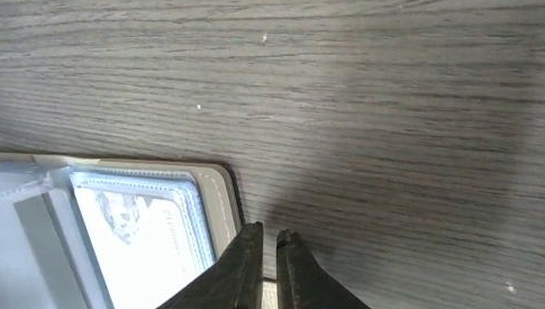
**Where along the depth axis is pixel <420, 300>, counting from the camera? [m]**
0.131m

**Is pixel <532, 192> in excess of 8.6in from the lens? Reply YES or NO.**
NO

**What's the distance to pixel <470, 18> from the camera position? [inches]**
4.0in

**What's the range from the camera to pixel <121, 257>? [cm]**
18.1cm

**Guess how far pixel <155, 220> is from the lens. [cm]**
16.3cm

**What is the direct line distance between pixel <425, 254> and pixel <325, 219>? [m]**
0.029m

